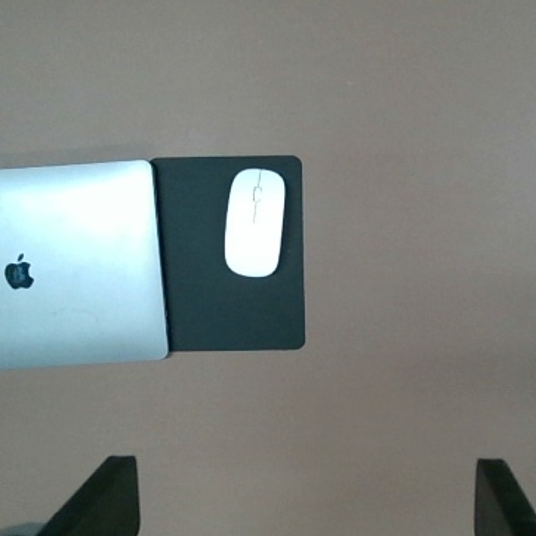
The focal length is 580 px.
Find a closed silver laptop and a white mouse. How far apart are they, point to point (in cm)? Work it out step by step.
Closed silver laptop: pixel (19, 265), depth ≈ 60.4 cm
White mouse: pixel (255, 221), depth ≈ 60.3 cm
Difference in the image plane ≈ 25.4 cm
Depth difference = 60.4 - 60.3 = 0.1 cm
Straight-line distance = sqrt(difference in the image plane^2 + depth difference^2) = sqrt(25.4^2 + 0.1^2) = 25.4 cm
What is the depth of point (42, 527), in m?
0.115
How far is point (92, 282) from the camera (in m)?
0.607
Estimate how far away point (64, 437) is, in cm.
62.9
